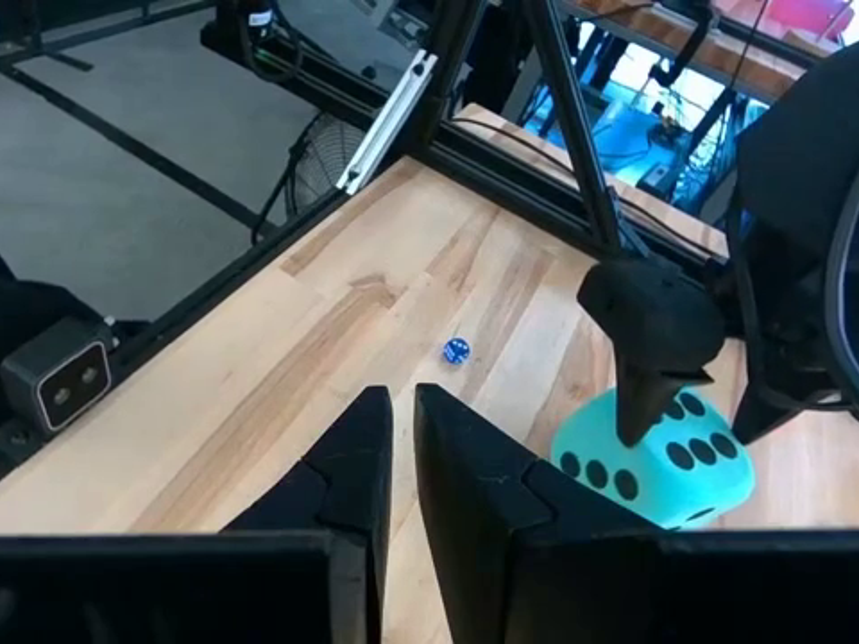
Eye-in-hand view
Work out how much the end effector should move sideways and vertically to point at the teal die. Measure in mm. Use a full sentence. You point straight at the teal die after moving 162 mm to the right and 133 mm down.
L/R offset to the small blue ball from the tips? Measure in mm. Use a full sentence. Measured sideways from the fingers, the position of the small blue ball is 60 mm to the right.
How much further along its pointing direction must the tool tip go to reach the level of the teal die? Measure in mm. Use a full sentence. Along where the gripper points, the separation between its tips and the teal die is 165 mm.
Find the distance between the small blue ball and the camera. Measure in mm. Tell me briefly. The depth of the small blue ball is 434 mm.
